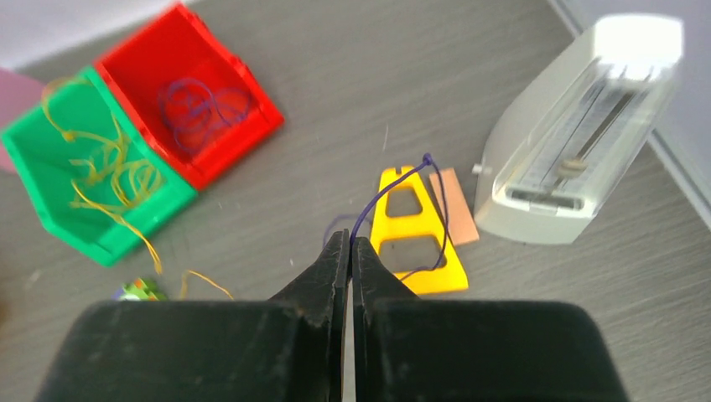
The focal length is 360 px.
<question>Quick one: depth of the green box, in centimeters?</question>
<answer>40.2cm</answer>
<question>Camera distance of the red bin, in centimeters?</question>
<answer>43.3cm</answer>
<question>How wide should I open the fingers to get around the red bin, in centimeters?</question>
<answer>12.1cm</answer>
